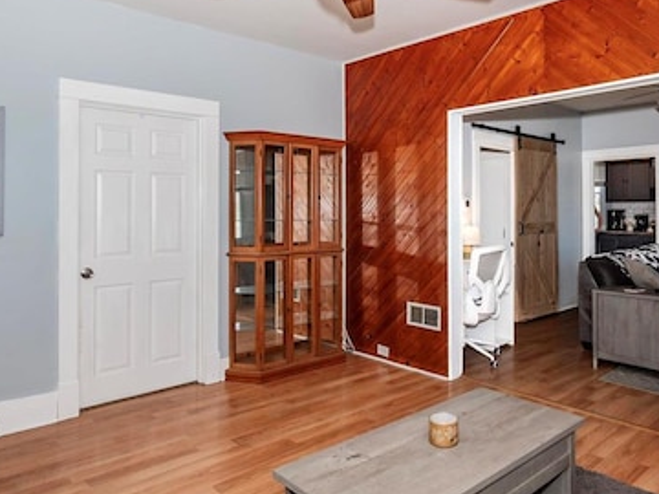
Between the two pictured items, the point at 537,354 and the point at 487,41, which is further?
the point at 537,354

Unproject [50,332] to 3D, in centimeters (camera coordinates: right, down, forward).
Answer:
(-182, 55, 372)

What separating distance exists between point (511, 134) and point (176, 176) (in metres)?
3.80

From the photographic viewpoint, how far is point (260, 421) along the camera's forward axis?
11.7ft

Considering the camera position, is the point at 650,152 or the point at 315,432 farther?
the point at 650,152

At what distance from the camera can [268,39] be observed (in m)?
4.42

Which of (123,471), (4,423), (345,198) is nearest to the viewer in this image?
(123,471)

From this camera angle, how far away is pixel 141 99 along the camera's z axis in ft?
13.0

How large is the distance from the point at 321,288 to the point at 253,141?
4.66 ft

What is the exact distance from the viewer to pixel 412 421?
2184 millimetres

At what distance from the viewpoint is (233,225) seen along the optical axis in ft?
14.6

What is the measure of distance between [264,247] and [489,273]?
206 cm

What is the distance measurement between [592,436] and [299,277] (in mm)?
2540

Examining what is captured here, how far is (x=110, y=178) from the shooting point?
13.0ft

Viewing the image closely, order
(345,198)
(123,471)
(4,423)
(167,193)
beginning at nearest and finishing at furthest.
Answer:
1. (123,471)
2. (4,423)
3. (167,193)
4. (345,198)

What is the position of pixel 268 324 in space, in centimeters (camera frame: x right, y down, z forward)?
(-48, 63, 442)

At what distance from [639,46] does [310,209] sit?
2.80m

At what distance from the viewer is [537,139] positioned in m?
6.18

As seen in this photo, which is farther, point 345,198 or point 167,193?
point 345,198

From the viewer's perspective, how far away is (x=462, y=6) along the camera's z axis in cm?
355

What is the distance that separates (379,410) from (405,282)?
130cm

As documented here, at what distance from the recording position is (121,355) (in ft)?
13.4

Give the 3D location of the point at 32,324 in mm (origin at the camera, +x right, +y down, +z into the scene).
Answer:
(-1902, 490, 3653)
